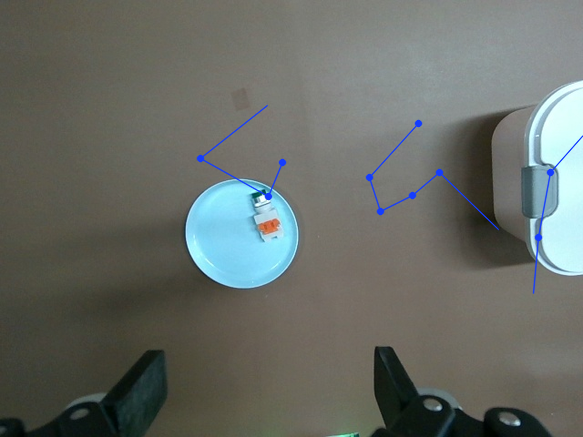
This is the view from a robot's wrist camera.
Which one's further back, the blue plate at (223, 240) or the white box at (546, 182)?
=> blue plate
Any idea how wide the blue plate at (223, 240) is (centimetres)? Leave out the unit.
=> 18.6
